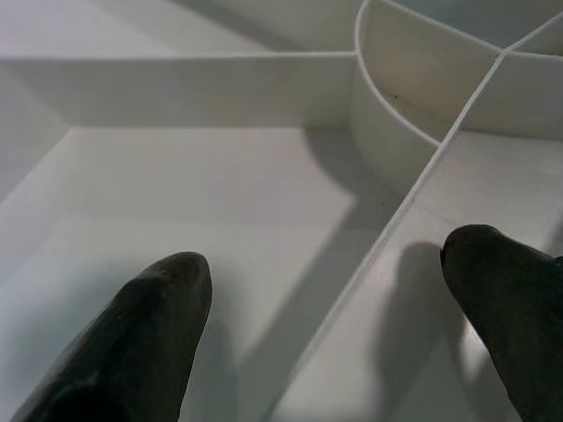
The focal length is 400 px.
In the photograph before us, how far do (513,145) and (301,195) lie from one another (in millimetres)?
70

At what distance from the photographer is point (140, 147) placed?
0.160 m

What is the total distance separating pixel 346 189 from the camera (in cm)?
12.9

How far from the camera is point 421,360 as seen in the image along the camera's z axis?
0.329 ft

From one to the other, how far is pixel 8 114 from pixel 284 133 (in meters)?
0.105

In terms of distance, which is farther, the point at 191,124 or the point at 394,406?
the point at 191,124

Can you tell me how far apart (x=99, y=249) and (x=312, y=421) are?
8.9 cm

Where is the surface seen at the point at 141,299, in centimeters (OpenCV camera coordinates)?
(-2.5, 1.6, 7.1)

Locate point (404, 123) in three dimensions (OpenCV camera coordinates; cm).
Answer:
(3.2, -2.3, 10.3)

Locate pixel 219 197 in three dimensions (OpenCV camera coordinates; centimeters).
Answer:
(-2.2, -0.5, 14.0)

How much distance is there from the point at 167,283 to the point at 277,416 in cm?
4.8

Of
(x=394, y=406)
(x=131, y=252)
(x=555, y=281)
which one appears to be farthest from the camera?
(x=131, y=252)

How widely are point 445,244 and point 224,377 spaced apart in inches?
2.66

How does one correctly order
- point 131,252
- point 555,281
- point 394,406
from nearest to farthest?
point 555,281 → point 394,406 → point 131,252

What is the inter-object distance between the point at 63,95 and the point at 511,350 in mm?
167

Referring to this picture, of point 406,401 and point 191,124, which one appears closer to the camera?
point 406,401

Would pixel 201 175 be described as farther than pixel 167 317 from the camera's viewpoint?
Yes

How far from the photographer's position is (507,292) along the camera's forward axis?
0.074m

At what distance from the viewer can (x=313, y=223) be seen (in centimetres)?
12.8

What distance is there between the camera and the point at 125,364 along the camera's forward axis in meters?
0.061

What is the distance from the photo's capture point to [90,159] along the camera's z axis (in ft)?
0.529

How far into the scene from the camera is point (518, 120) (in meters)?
0.121

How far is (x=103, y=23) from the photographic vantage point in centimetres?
19.2
